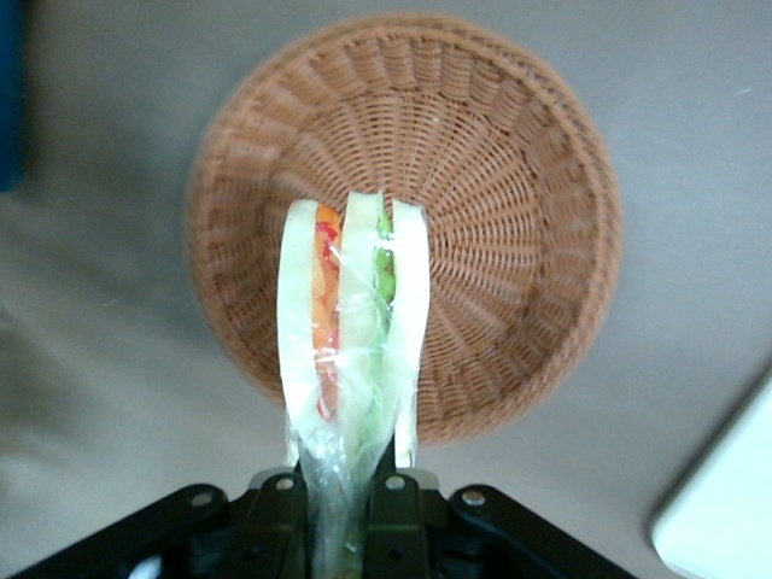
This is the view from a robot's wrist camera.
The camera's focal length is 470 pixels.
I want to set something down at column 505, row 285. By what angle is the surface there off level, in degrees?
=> 3 deg
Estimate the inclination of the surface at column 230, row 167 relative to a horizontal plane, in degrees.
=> 60 deg
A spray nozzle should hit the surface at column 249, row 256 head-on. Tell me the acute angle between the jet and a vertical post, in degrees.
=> 48 deg
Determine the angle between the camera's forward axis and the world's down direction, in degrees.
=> 16 deg
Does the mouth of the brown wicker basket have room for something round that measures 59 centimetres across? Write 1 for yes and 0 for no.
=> 0
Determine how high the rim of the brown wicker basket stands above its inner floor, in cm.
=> 4 centimetres
